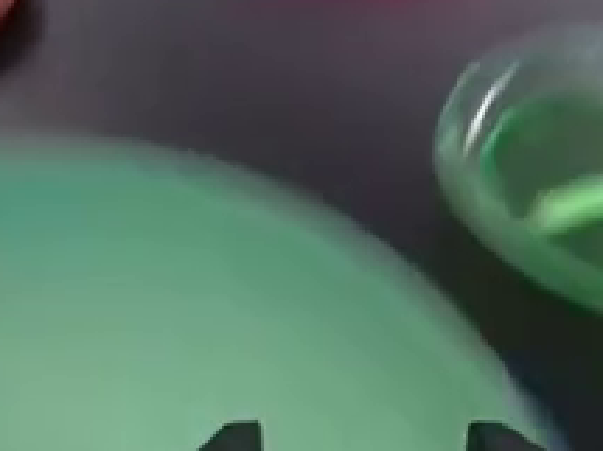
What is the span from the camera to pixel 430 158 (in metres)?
0.34

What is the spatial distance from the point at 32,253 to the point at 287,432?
0.09 m

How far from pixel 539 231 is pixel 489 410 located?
0.360 feet

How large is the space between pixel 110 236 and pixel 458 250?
4.53 inches

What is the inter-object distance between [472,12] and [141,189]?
218 millimetres

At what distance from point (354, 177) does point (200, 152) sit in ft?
0.19

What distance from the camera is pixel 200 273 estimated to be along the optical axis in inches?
10.05

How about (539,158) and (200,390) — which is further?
(539,158)

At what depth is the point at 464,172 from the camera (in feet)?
1.07

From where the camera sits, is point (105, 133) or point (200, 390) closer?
point (200, 390)

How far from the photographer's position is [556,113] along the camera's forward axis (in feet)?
1.19

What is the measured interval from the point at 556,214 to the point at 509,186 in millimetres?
21

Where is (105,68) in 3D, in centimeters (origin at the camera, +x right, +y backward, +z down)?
(-8.0, -37.8, -6.3)

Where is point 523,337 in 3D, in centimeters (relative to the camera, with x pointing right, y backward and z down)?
(6.7, -27.6, 3.4)

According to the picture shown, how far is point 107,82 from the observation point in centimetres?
37.1

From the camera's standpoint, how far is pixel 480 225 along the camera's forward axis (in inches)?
12.19

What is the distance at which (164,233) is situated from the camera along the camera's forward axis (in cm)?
26.2

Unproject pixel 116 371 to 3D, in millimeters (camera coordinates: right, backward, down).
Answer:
(-50, -241, 39)

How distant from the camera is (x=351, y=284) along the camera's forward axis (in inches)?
9.58

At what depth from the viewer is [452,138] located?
340mm
